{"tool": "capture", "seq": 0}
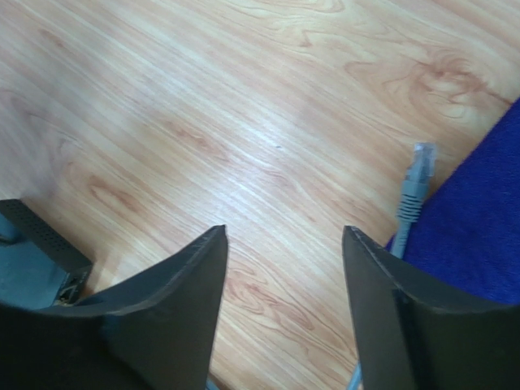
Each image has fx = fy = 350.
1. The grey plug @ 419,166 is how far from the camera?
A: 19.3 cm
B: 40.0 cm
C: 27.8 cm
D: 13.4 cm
A
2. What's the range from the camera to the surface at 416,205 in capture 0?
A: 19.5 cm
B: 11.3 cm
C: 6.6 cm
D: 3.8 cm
A
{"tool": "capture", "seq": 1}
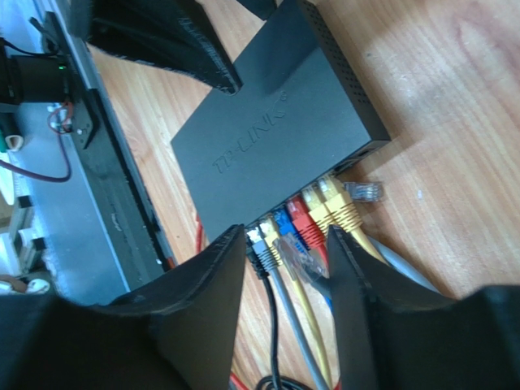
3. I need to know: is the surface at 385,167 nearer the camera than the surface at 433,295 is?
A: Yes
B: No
B
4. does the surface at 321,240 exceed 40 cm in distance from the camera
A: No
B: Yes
A
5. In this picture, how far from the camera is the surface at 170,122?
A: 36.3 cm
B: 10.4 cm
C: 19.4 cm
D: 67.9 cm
A
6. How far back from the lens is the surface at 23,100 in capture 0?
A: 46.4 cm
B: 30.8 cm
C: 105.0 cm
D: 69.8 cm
B
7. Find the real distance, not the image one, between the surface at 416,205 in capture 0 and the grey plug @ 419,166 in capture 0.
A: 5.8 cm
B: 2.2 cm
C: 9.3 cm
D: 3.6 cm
B
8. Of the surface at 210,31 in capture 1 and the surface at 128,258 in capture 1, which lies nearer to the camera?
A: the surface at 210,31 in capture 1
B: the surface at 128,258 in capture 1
A
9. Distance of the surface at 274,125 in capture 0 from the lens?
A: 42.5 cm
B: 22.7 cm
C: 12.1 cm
B
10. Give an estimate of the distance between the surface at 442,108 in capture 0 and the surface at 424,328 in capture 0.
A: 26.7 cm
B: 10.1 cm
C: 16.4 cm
C
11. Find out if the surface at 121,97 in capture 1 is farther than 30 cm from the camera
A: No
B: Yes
B
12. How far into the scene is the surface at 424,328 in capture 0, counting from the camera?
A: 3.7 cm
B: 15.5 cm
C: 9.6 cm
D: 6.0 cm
D
